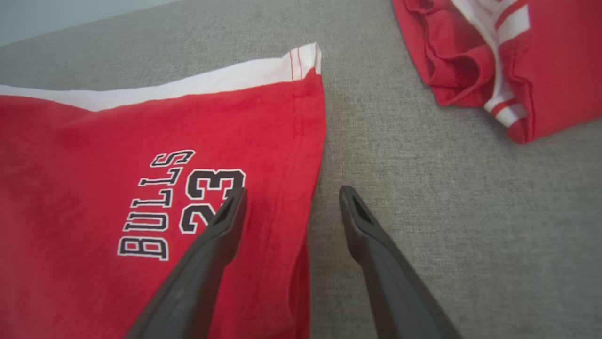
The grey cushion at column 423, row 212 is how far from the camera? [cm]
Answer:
Looks like 10.1 cm.
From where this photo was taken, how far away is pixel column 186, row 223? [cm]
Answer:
Approximately 10.6 cm.
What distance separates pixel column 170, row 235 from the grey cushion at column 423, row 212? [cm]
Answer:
Best guess: 11.4 cm.
